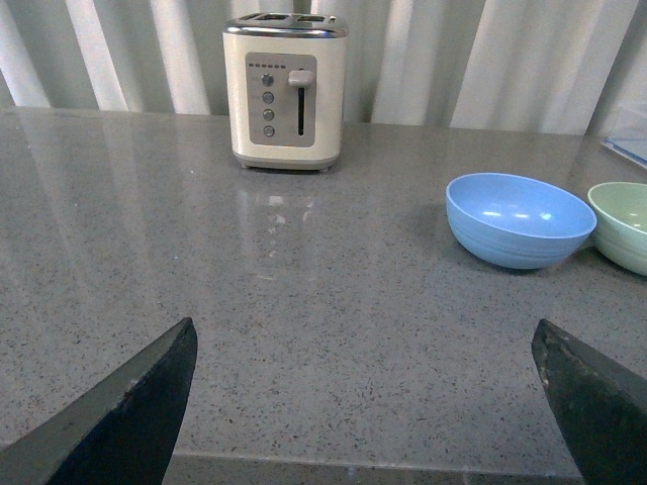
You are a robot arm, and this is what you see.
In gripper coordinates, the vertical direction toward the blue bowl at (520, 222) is down.
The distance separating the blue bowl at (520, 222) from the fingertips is 387 millimetres.
